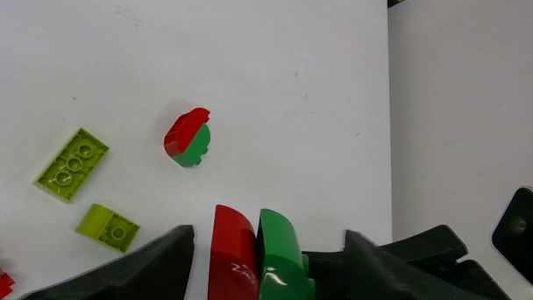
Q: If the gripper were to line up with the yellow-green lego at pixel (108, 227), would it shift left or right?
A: left
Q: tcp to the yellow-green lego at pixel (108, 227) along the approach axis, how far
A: roughly 0.105 m
